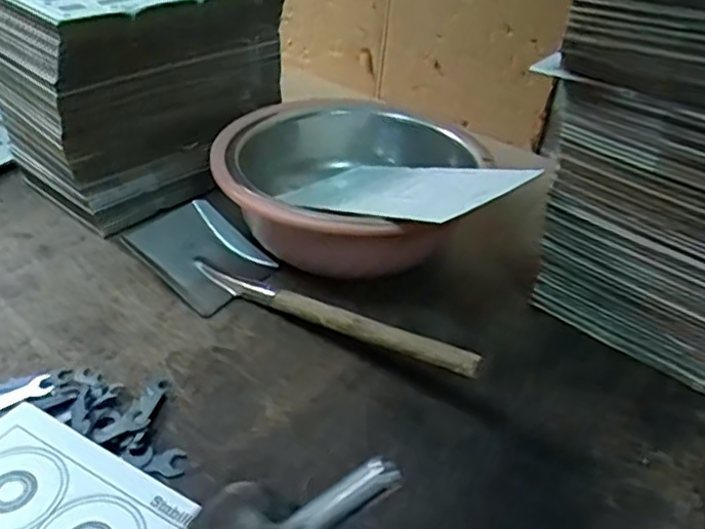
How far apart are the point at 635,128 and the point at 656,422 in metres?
0.312

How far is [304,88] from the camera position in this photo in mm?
1548

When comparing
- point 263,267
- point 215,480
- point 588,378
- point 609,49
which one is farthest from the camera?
point 263,267

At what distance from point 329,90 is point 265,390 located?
966mm

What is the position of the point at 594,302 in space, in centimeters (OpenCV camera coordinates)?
(29.3, 4.7, 81.3)

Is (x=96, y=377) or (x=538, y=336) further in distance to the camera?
(x=538, y=336)

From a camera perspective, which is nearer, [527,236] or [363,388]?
[363,388]

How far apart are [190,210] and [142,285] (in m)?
0.138

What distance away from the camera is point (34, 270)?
0.858 metres

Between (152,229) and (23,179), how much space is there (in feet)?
1.010

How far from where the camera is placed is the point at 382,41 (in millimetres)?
1347

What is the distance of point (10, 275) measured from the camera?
84.5cm

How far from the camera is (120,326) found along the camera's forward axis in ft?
2.537

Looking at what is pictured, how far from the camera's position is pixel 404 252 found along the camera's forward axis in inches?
31.69

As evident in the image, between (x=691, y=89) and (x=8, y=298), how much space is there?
31.52 inches

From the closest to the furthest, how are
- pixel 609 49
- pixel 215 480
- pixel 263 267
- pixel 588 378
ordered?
1. pixel 215 480
2. pixel 609 49
3. pixel 588 378
4. pixel 263 267

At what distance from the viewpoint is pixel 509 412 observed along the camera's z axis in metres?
0.709

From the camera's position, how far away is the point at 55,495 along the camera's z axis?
441 millimetres

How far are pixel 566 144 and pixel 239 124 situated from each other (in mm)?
471

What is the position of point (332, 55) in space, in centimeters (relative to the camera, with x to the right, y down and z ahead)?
(-4.5, -45.9, 144.5)

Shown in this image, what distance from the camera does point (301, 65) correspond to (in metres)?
1.516

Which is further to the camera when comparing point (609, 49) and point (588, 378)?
point (588, 378)

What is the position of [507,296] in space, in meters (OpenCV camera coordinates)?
(0.200, 0.042, 0.862)
